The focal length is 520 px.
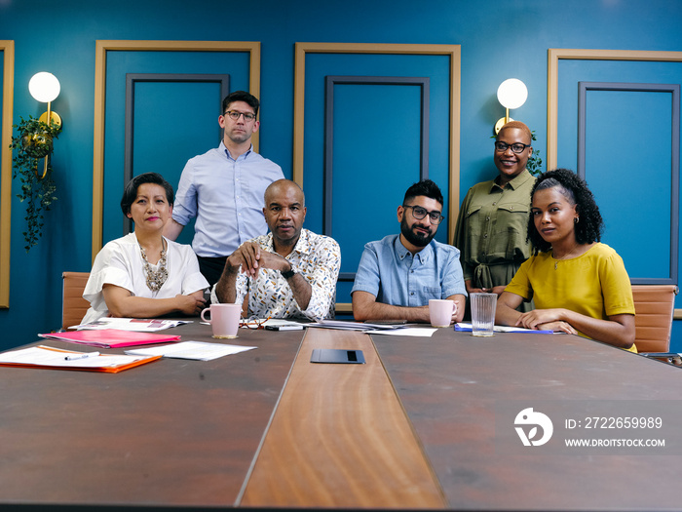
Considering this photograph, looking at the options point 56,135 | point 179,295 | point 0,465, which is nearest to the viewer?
point 0,465

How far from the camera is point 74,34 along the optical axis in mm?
3523

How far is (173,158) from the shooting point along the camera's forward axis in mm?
3508

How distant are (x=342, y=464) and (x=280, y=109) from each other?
3.26m

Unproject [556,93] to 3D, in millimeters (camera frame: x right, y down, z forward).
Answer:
(1463, -1103, 3529)

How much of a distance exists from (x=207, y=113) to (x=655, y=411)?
10.9 ft

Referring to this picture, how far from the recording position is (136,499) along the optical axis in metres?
0.42

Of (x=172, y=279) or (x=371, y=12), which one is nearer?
(x=172, y=279)

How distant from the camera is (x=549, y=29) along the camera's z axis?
3.55 m

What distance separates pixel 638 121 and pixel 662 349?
2.06 metres

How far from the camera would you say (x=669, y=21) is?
3566 mm

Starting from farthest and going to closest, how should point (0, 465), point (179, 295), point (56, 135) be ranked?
1. point (56, 135)
2. point (179, 295)
3. point (0, 465)

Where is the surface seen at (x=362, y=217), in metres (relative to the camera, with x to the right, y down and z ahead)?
(0.15, -0.26, 3.52)

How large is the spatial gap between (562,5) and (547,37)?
243mm

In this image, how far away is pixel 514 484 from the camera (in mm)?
453

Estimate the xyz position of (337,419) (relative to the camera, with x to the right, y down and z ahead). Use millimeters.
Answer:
(-4, 202, 644)

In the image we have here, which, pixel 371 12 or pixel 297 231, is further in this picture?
pixel 371 12

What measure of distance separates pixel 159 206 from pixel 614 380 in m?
2.03

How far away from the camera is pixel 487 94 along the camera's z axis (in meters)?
3.53

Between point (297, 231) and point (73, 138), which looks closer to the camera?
point (297, 231)

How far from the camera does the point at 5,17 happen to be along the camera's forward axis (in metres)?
3.53

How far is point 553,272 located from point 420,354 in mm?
1139

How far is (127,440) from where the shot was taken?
553 millimetres
